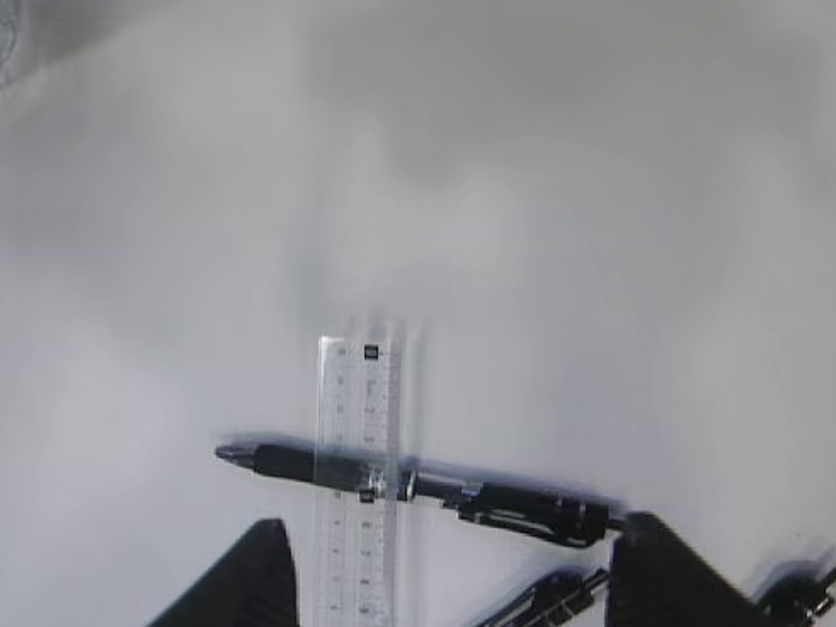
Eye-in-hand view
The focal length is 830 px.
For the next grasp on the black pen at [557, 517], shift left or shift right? right
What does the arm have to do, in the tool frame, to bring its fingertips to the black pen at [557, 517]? right 3.9 cm, down 8.8 cm, forward 13.1 cm
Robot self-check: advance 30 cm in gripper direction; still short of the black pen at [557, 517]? no
